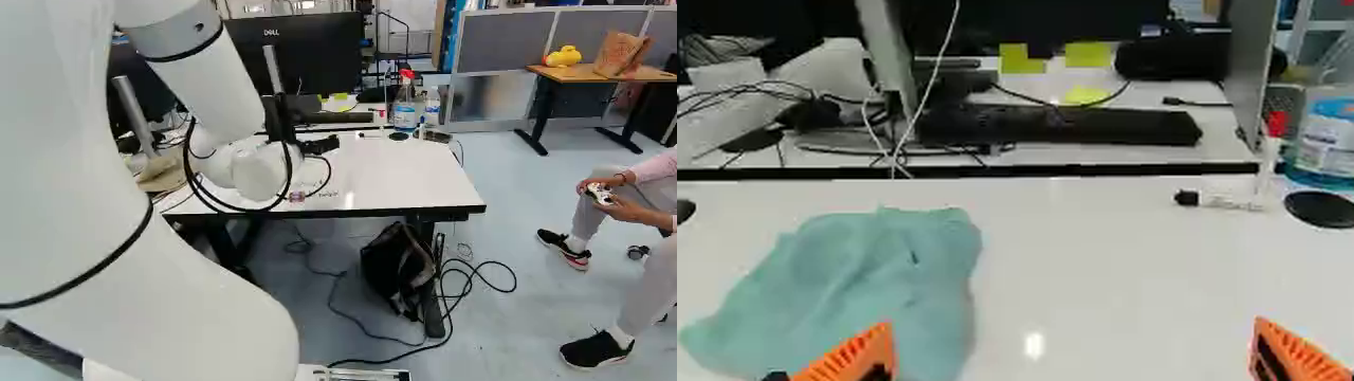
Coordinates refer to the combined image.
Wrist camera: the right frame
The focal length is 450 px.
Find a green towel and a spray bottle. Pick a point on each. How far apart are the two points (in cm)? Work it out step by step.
Green towel: pixel (853, 291), depth ≈ 39.2 cm
Spray bottle: pixel (1346, 86), depth ≈ 52.8 cm
Gap across the image ≈ 56.4 cm
Depth gap = 52.8 - 39.2 = 13.6 cm
Distance = sqrt(gap across the image^2 + depth gap^2) = sqrt(56.4^2 + 13.6^2) = 58.0 cm
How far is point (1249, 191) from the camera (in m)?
0.596
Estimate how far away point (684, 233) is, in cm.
51.8
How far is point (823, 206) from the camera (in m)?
0.565
